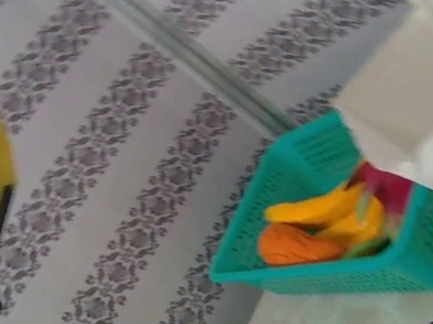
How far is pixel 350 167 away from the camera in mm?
758

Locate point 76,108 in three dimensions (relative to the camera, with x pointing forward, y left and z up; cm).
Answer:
(75.7, 21.5, 8.1)

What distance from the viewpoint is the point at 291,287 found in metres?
0.656

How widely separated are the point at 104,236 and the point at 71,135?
16.0 cm

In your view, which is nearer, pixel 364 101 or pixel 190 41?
pixel 364 101

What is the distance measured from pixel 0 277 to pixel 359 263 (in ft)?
1.555

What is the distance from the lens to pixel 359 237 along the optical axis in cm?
60.1

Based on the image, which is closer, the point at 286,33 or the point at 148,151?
the point at 286,33

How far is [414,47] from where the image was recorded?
29.7 cm

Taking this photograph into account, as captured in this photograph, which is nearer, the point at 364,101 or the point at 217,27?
the point at 364,101

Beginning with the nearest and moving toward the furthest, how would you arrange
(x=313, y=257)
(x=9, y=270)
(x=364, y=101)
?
(x=364, y=101)
(x=313, y=257)
(x=9, y=270)

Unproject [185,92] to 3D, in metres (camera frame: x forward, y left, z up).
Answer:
(0.849, 0.053, 0.118)

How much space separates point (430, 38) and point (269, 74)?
530 mm

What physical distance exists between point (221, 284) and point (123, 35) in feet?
1.430

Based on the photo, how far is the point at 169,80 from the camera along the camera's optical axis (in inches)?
33.02

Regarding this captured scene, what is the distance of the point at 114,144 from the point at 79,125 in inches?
2.38

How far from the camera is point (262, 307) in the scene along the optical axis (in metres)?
0.757

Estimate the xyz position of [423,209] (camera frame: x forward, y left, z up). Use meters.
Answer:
(0.460, -0.185, -0.043)

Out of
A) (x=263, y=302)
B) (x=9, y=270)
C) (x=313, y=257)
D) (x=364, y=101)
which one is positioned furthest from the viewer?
(x=263, y=302)

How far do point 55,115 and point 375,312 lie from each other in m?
0.511

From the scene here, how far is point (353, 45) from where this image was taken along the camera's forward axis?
0.680 meters

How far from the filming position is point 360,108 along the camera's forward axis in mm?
297

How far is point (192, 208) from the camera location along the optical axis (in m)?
0.817
